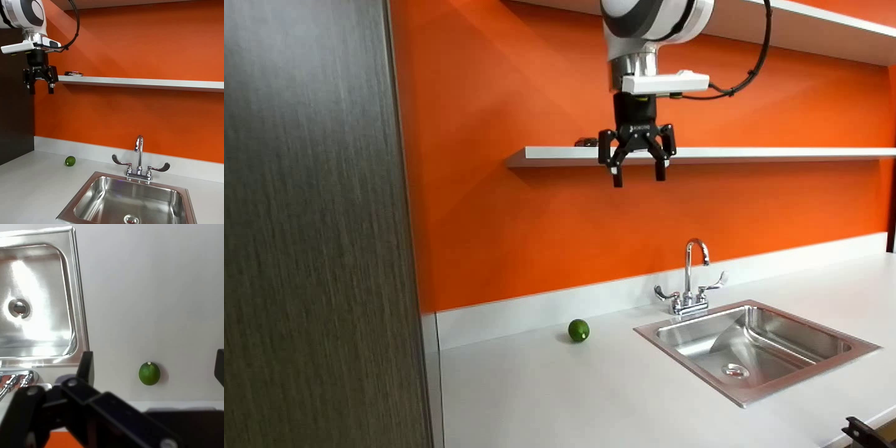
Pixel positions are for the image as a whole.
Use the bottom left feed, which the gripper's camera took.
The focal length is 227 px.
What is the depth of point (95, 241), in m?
0.533
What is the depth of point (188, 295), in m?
0.560
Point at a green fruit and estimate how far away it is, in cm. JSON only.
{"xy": [150, 373], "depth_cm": 61.1}
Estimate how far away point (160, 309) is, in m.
0.580
